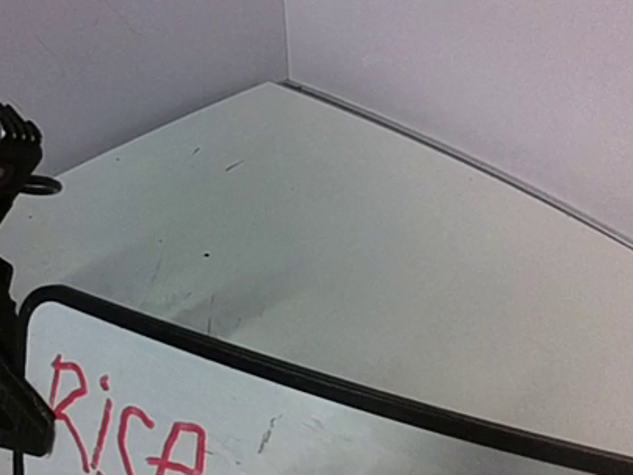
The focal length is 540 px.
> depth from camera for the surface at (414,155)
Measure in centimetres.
~60.6 centimetres
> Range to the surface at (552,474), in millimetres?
~125 millimetres
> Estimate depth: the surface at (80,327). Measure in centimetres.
~17.0 centimetres
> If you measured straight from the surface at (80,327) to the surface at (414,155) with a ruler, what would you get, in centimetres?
~49.3 centimetres
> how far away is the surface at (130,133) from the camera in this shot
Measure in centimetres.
~66.1 centimetres
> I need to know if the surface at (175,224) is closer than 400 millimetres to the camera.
no
